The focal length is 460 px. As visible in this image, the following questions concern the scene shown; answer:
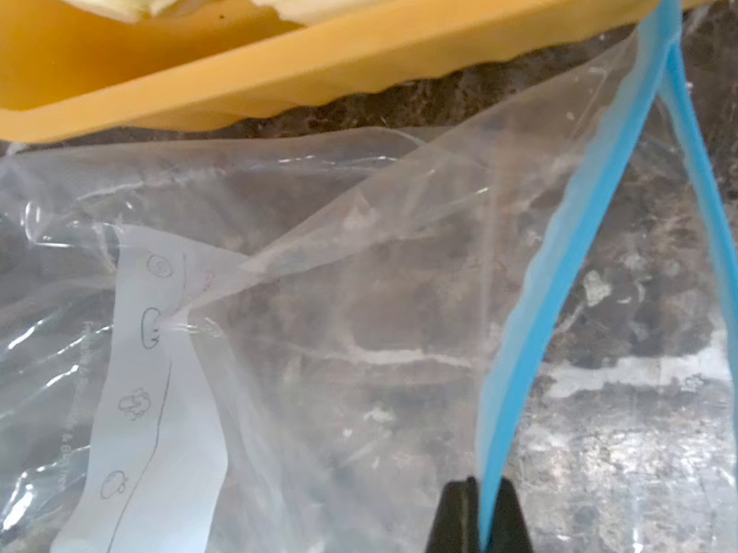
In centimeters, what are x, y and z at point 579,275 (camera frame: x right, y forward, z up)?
(6.9, 14.0, 0.0)

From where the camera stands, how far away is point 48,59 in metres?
0.175

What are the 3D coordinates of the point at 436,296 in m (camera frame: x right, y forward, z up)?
(0.026, 0.167, -0.007)

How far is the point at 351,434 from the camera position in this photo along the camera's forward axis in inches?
7.52

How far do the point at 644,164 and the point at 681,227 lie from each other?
2.1 centimetres

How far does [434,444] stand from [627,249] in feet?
0.313

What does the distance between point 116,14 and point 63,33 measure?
0.105ft

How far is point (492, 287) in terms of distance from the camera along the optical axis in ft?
0.513

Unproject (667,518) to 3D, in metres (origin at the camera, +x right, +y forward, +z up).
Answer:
(0.095, 0.134, -0.072)

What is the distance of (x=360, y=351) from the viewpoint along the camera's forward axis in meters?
0.185

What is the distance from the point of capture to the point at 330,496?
0.199m

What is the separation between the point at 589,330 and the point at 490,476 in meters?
0.075

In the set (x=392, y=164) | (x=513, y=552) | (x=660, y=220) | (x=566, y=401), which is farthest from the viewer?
(x=392, y=164)

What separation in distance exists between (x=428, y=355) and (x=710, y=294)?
0.096 m

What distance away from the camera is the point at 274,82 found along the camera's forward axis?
0.105m

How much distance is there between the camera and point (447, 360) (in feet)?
0.550

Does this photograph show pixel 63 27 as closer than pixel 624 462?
No

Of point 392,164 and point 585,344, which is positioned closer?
point 585,344

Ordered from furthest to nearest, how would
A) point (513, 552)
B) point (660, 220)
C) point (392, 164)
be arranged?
point (392, 164)
point (660, 220)
point (513, 552)

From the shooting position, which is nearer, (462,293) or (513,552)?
(513,552)

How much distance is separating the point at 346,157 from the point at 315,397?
0.089 meters

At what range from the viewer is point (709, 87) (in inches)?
4.51

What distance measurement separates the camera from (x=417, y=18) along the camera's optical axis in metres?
0.085
